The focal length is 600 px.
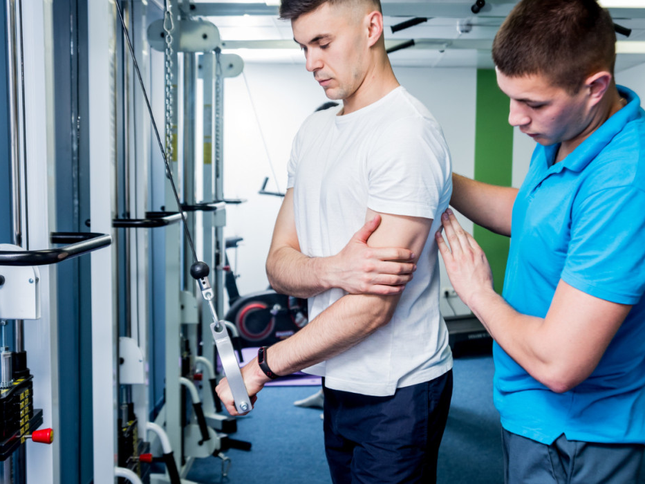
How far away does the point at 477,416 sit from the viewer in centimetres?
349

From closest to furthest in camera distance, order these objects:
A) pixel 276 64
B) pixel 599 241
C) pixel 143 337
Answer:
pixel 599 241 < pixel 143 337 < pixel 276 64

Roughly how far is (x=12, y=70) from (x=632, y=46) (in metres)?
2.83

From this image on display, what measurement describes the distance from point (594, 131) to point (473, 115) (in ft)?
13.2

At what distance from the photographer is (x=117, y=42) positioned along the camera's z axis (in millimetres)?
2464

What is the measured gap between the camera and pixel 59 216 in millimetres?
2128

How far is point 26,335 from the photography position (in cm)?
121

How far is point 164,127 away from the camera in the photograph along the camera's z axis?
247cm

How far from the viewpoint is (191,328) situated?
280cm

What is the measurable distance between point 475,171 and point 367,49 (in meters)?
3.94

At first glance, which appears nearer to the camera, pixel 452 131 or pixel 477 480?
pixel 477 480

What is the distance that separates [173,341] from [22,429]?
1.35m

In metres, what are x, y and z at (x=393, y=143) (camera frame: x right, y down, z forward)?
(0.13, -0.18, 1.06)

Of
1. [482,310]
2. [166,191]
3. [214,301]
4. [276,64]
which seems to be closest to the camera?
[482,310]

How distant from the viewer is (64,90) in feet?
7.17

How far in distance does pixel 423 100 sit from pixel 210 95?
2273 millimetres

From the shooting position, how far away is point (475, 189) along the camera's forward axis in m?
1.33

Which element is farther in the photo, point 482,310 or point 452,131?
point 452,131

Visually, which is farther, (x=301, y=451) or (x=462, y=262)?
(x=301, y=451)

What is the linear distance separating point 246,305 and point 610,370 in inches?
135

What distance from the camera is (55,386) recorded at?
1247 millimetres

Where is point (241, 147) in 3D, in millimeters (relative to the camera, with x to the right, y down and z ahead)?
(-550, -644, 4110)

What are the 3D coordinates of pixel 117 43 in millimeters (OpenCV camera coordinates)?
(-837, -809, 2482)
